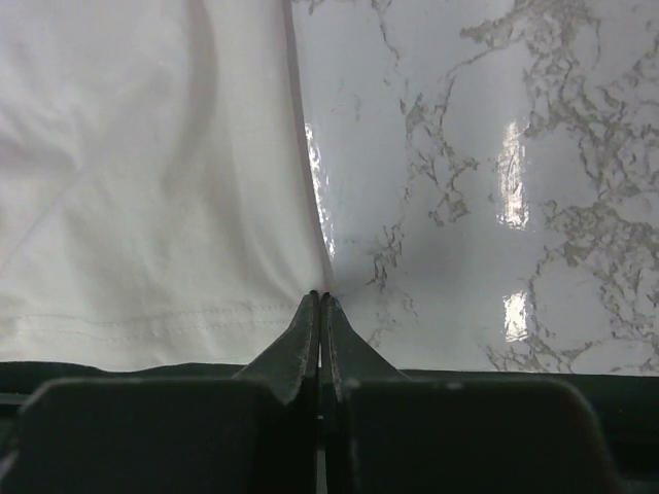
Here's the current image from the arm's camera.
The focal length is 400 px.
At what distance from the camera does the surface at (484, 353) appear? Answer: ~6 inches
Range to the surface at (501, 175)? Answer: ~5 inches
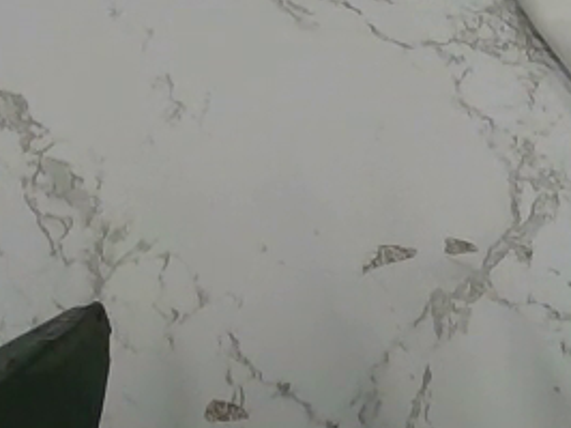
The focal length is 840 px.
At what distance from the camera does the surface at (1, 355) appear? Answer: ~5 inches
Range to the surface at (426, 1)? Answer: ~11 inches
